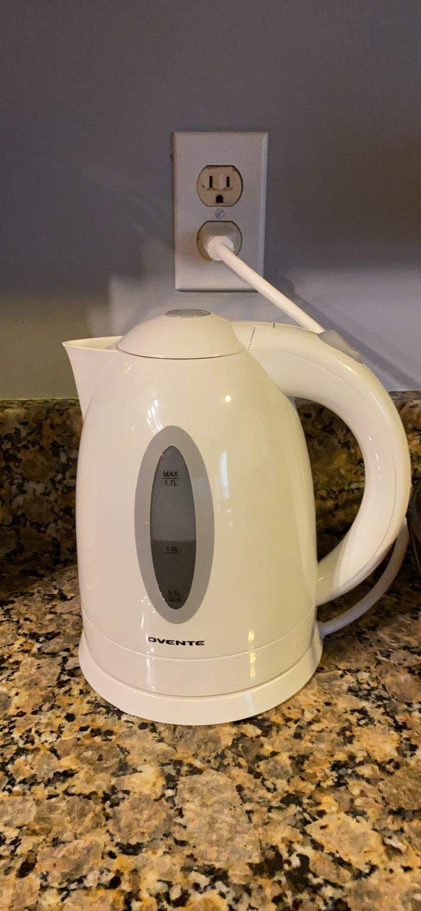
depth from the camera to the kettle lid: 0.496 metres
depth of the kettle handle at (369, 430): 0.515 metres
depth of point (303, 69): 0.620 metres
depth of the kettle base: 0.523 metres
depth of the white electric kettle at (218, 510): 0.488 metres
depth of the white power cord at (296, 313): 0.585 metres
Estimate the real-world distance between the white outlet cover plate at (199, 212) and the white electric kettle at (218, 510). 0.265 metres
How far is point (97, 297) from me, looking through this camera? 0.676 metres
